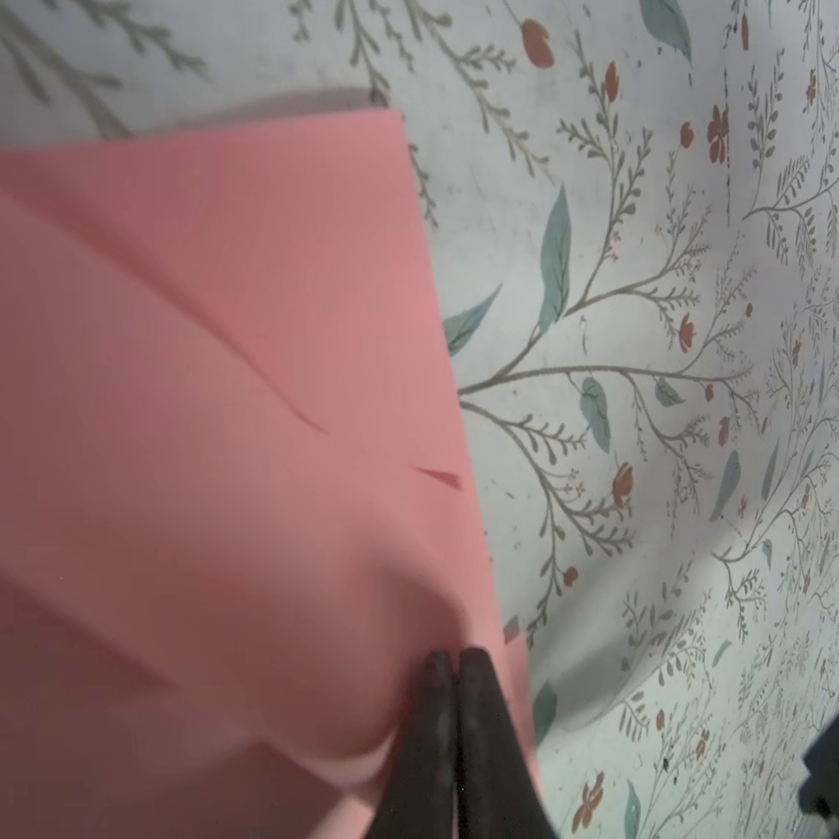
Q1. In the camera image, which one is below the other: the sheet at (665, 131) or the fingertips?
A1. The fingertips appear below the sheet at (665, 131) in the camera image.

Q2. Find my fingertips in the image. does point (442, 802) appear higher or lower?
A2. In the image, point (442, 802) appears lower than the fingertips.

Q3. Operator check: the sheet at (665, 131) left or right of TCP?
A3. I'm going with right.

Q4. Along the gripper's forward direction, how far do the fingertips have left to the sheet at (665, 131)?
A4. Estimated 0.089 meters.

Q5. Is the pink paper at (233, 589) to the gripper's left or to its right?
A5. I'm going with left.

